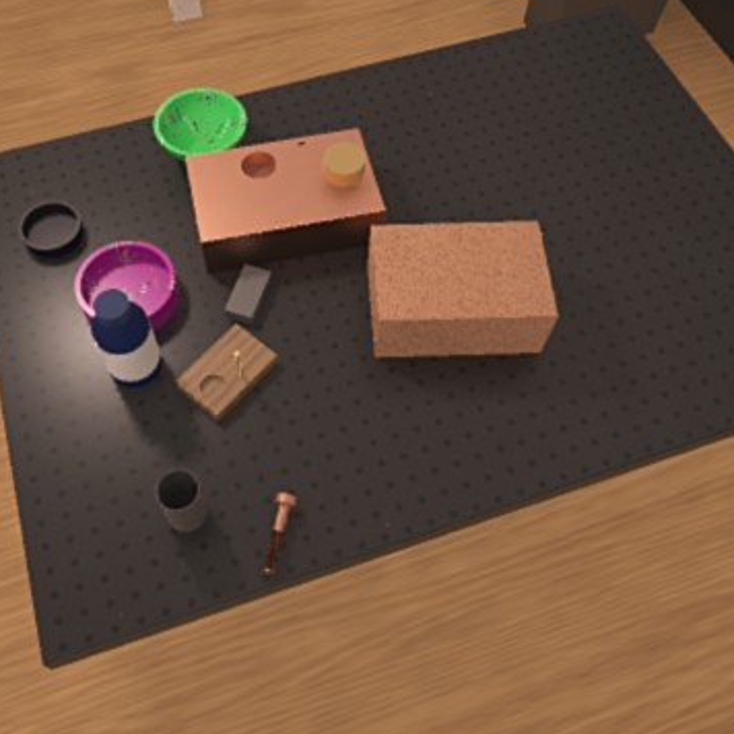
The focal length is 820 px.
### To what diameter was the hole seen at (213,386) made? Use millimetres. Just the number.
24

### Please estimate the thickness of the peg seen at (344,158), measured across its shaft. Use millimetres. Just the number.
42

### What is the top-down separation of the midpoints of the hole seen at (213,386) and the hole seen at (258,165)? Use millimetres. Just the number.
231

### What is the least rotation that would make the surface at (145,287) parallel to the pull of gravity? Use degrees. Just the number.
90

